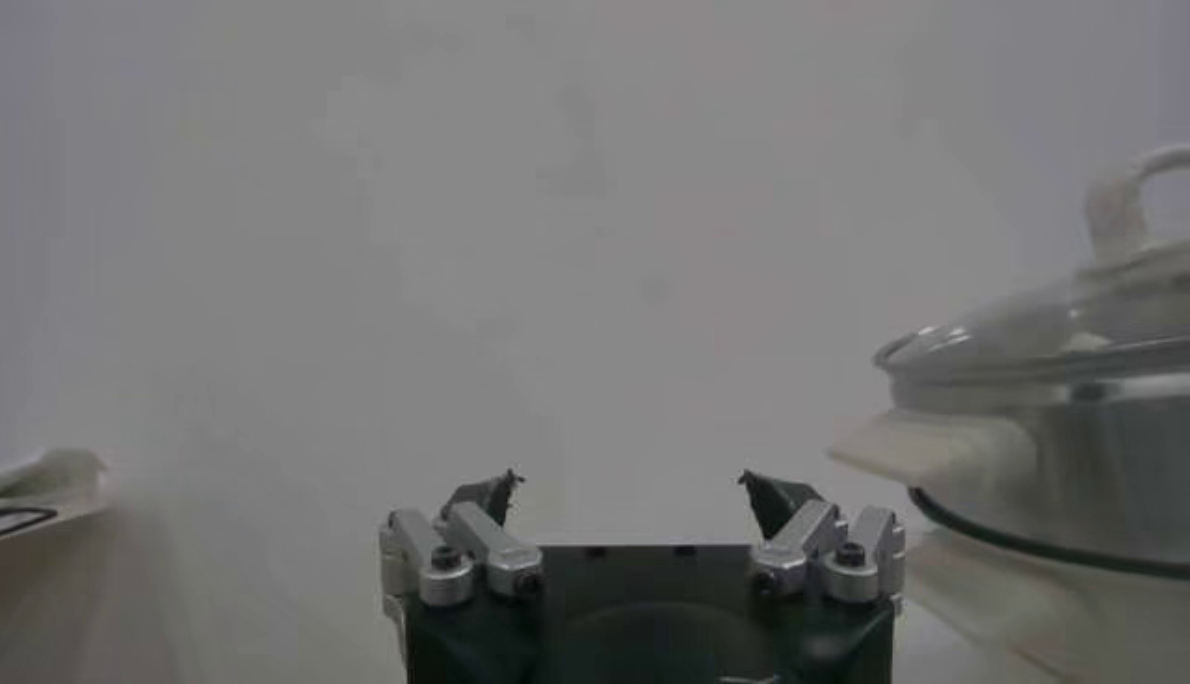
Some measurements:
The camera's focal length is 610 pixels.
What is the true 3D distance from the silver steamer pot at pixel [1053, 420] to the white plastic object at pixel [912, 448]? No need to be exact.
About 49mm.
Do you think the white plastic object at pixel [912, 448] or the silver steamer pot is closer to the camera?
The silver steamer pot.
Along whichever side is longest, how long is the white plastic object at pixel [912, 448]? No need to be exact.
About 78mm.
